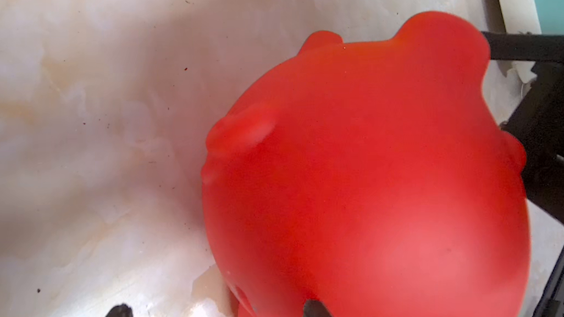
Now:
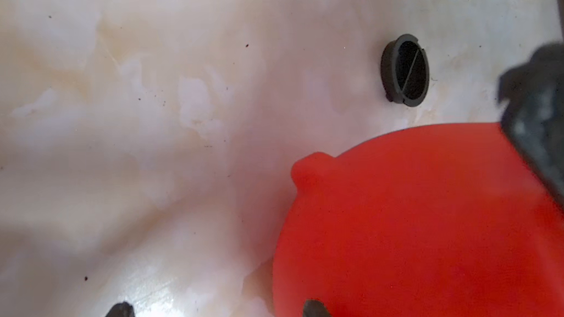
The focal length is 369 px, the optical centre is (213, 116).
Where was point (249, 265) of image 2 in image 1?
[198, 268]
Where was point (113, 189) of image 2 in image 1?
[62, 207]
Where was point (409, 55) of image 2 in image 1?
hidden
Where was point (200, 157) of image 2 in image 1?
[145, 173]
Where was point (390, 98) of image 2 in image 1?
hidden
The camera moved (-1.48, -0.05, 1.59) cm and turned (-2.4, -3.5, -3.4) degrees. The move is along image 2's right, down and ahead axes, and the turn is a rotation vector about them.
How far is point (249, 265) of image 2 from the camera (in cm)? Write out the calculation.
Same point in image 1: (198, 268)
Lens distortion: small, but non-square pixels can throw off triangulation
Estimated depth ≈ 14.7 cm
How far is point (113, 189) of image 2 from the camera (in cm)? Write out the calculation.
Same point in image 1: (62, 207)
Lens distortion: small
Corrected for the turn = (62, 207) rotated by (2.4, 3.5, 3.4) degrees = (84, 181)
Disparity in x = 84 - 113 = -29 px
Pixels from centre = 84 - 213 = -129 px
Depth = (focal length · move right - pixels from centre · move ahead) / disparity = (369 · (-1.48) - (-129) · 1.59) / (-29) = (-546.12 - (-205.11)) / (-29) = -341.01 / (-29) = 11.8 cm
